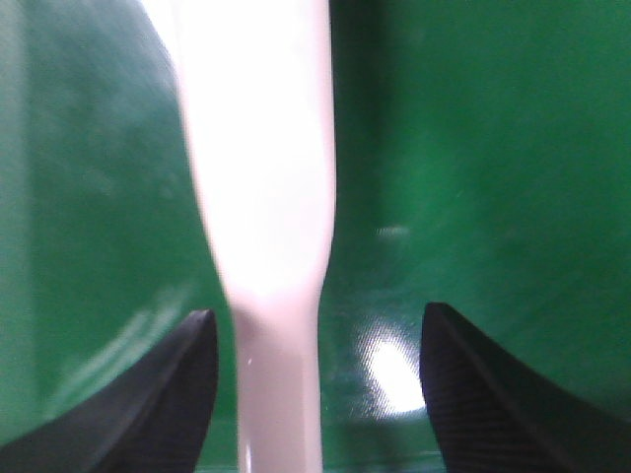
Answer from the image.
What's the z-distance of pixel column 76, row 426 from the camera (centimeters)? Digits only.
7.0

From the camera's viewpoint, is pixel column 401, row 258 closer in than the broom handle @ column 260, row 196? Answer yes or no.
No

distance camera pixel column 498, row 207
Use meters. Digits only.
0.189

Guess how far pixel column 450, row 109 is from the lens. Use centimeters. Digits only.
18.0

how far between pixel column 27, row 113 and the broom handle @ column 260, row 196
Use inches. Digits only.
4.7

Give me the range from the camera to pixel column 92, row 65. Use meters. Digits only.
0.182

